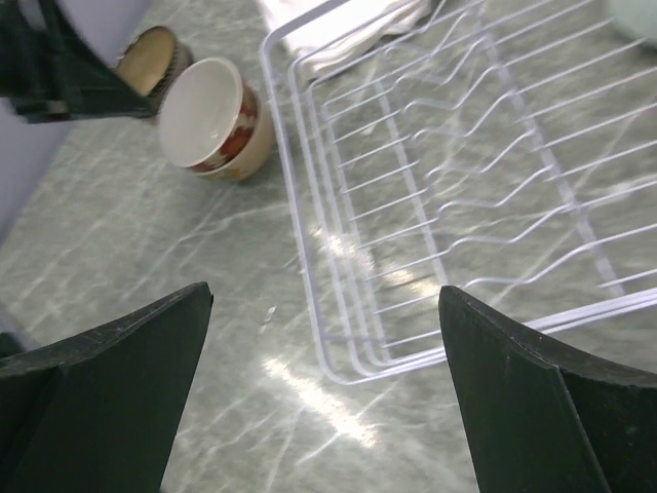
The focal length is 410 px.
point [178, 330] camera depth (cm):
12.2
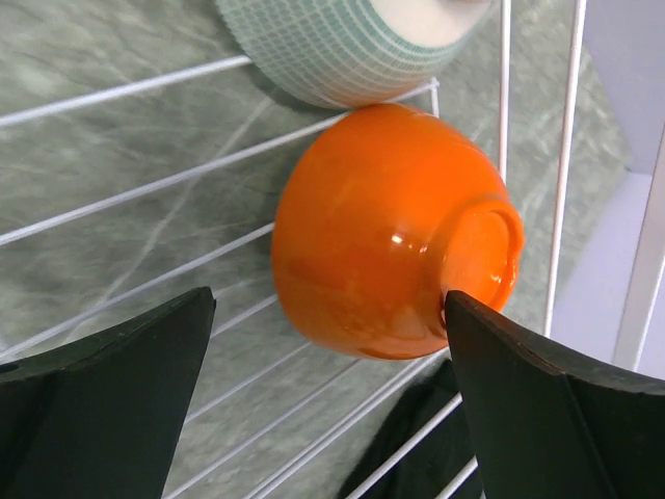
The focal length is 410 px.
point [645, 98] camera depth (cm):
32.4
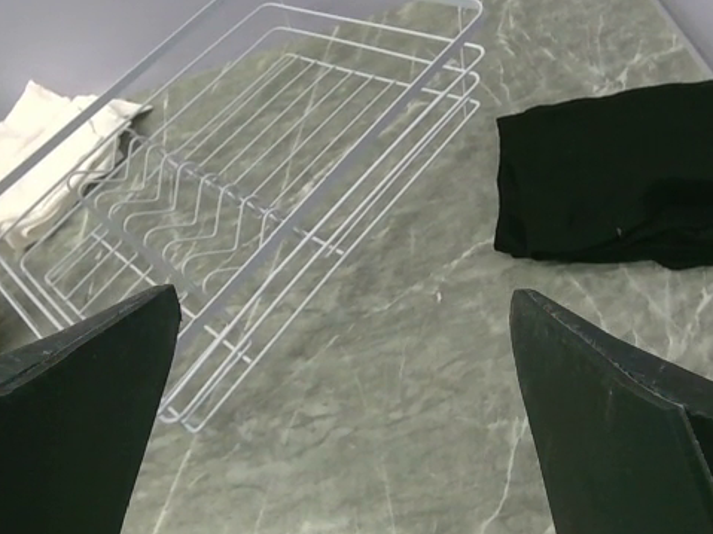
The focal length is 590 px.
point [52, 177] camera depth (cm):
66.4
